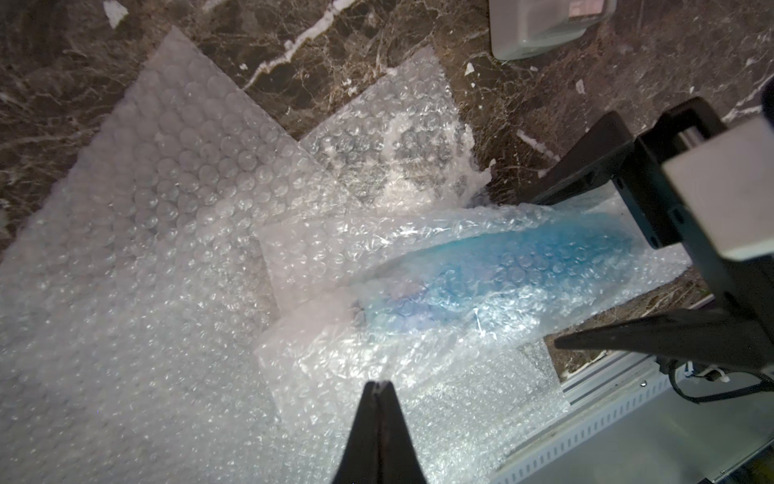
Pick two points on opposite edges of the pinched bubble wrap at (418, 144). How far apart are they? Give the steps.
True span ≈ 8.6 cm
Opposite edges: (353, 193), (458, 115)
Apparent span = √((458 − 353)² + (193 − 115)²) = 131 px
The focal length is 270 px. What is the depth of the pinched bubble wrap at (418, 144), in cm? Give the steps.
Distance from the camera = focal length × true span ÷ apparent span = 270 × 8.6 ÷ 131 = 17.7 cm
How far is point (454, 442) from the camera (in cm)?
29.5
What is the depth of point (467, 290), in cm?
16.4
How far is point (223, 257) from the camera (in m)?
0.17
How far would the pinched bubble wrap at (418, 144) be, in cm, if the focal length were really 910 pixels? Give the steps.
Distance from the camera = focal length × true span ÷ apparent span = 910 × 8.6 ÷ 131 = 59.7 cm
